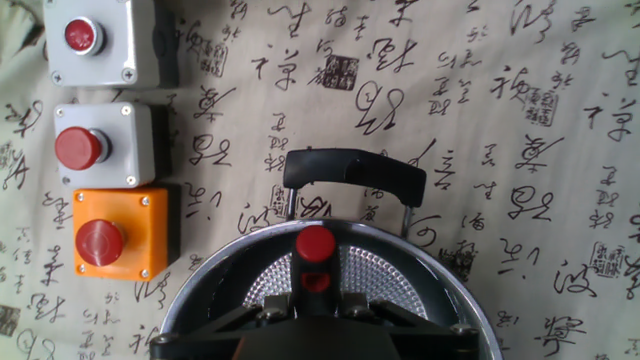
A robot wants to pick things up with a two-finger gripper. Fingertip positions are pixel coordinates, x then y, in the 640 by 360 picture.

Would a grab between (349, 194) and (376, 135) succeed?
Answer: Yes

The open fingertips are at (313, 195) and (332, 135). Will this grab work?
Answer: Yes

